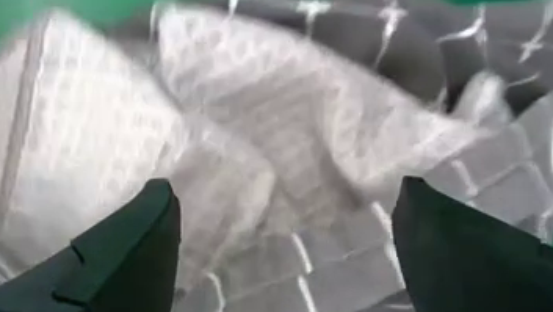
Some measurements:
How far is the cloth at [361, 129] from me, looking through this camera (mm)? Just the number. -> 183
Can you tell me which is farther away, point [113, 90] or point [101, 231]? -> point [113, 90]
Range to point [466, 160] (mm)? Just the number. -> 177
In this picture, how far from the camera is point [21, 127] (mm)? Just the number. -> 174
Find the depth of point [166, 199]. Use mm. Just the number. -> 93
Camera distance of point [434, 146] (mm)? Just the number. -> 179
What distance separates point [90, 127] from the camera (mm)? Just the number. -> 173
